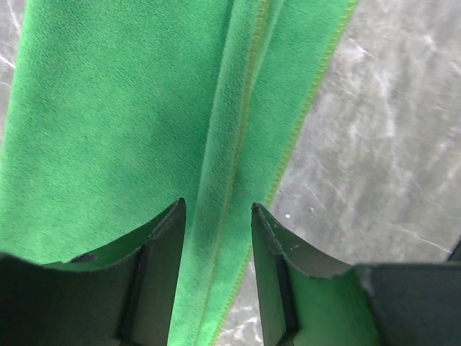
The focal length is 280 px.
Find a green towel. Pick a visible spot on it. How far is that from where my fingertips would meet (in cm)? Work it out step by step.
Where the fingertips would meet: at (218, 208), depth ≈ 14.9 cm
Green towel: at (148, 104), depth ≈ 14.9 cm
Ahead = object depth - fingertip depth = 14.9 - 14.9 = 0.0 cm
Right of the fingertips ≈ -3.7 cm
Down from the fingertips ≈ -5.5 cm
Total distance = sqrt(ahead^2 + right^2 + down^2) = sqrt(0.0^2 + (-3.7)^2 + (-5.5)^2) = 6.6 cm
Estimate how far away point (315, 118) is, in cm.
16.7
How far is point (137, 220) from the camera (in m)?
0.169
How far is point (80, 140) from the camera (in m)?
0.151
